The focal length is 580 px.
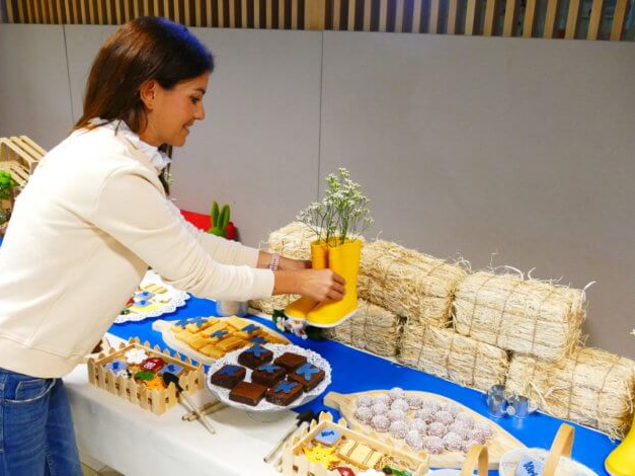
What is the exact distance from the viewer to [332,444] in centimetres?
145

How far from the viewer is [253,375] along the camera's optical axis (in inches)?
65.6

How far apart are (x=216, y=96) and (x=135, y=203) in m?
3.16

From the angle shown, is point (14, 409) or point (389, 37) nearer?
point (14, 409)

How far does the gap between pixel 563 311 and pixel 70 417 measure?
4.79 ft

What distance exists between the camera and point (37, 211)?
51.5 inches

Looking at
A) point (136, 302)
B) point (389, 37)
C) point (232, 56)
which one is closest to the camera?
point (136, 302)

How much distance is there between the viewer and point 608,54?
9.19 feet

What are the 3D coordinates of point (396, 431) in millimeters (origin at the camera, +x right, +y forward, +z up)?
(213, 1568, -524)

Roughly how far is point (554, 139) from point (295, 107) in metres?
1.69

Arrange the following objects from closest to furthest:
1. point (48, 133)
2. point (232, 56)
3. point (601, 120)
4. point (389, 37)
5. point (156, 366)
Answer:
point (156, 366), point (601, 120), point (389, 37), point (232, 56), point (48, 133)

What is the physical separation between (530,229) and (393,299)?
1.59 m

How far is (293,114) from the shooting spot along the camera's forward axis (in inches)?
156

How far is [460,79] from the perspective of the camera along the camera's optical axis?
10.6ft

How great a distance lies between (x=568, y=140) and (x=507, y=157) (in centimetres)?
32

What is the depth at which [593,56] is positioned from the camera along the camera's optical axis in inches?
112

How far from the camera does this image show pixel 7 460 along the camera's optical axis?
56.4 inches

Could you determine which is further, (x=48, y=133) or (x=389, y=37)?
(x=48, y=133)

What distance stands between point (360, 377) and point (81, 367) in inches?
35.6

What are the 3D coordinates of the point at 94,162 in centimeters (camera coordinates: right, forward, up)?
(-49, 127, 17)

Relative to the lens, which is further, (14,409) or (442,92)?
(442,92)

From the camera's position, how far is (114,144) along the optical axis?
4.35 feet

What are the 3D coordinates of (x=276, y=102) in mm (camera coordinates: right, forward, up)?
(-281, 4001, 935)
